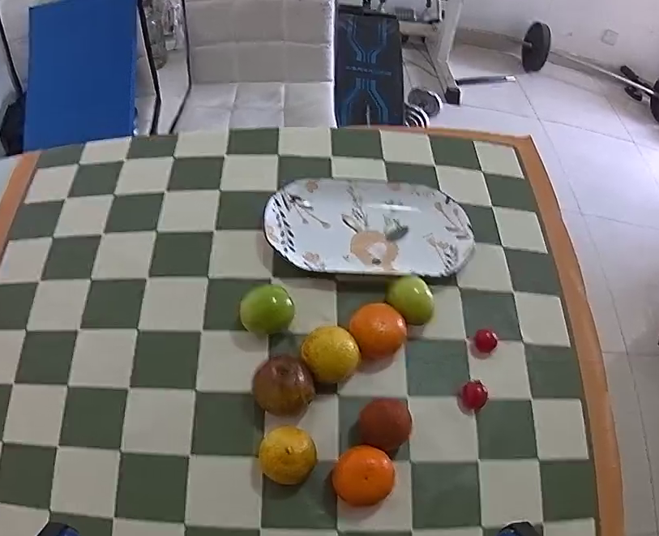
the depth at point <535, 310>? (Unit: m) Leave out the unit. 0.625
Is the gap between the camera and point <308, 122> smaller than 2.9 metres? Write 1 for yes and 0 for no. 1
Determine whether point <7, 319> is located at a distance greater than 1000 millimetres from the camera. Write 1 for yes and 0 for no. 0
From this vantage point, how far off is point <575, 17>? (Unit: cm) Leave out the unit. 225.2
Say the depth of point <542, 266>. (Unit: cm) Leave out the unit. 66.9
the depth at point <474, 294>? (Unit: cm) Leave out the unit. 62.9
